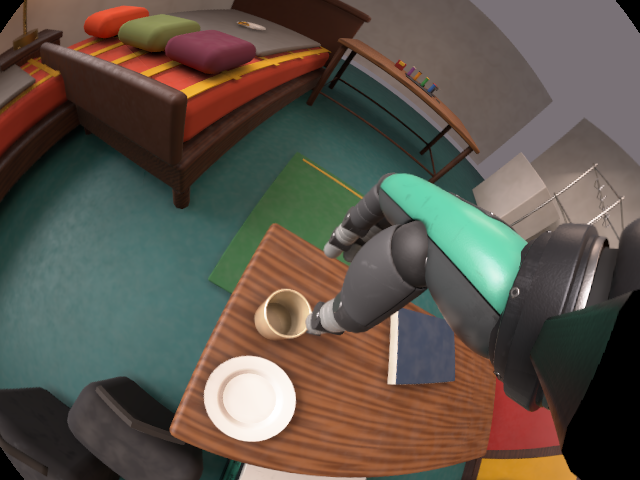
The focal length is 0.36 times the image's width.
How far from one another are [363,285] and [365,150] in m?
2.228

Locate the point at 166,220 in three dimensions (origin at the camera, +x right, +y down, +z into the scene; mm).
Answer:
(-735, -93, 928)

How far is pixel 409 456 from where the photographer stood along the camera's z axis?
16.22 inches

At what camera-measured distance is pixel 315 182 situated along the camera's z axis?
1495 mm

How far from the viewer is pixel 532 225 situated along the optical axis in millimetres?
2516

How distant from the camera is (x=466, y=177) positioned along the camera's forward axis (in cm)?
380.8

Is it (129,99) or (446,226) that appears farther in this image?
(129,99)

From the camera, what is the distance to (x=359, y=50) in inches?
57.75

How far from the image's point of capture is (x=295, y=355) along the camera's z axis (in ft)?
1.464

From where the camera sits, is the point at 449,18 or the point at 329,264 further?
the point at 449,18

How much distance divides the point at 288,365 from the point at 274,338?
0.083 m

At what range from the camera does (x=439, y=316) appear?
59.96 inches

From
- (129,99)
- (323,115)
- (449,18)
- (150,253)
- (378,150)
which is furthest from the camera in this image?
(449,18)

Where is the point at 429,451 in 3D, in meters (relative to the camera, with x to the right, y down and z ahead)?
(0.343, 0.662, 0.440)

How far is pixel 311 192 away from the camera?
1432 mm

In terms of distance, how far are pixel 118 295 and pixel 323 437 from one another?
920mm

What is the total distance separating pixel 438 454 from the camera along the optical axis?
0.443 m

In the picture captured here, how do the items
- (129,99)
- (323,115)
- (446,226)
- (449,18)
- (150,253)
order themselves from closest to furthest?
(446,226)
(129,99)
(150,253)
(323,115)
(449,18)

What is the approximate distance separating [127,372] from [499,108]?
24.573ft

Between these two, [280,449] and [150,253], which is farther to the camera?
[150,253]

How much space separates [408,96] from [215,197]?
576.6 centimetres

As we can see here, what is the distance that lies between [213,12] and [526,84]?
6.708 meters

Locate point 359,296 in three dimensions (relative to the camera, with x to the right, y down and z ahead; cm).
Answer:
(2.0, 2.8, 11.1)
